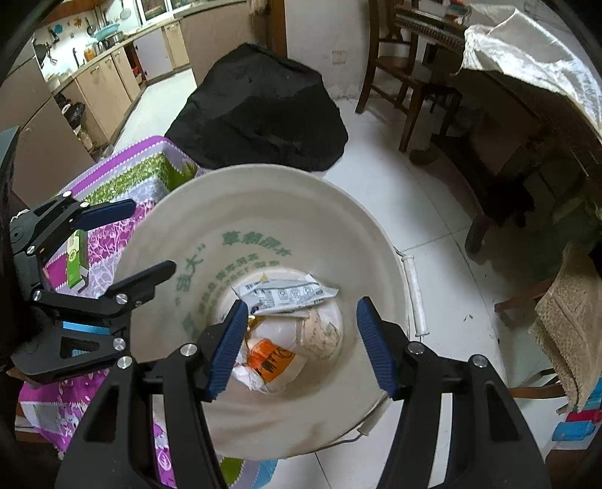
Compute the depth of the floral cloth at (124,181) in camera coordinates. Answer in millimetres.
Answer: ~292 millimetres
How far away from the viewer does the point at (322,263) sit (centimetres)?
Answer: ~30.8 centimetres
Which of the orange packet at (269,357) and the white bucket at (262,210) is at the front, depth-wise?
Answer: the white bucket
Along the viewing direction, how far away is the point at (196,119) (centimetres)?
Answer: ~90.5 centimetres
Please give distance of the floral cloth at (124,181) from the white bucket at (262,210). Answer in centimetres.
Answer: ~26.9 centimetres
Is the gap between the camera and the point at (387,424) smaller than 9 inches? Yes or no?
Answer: no
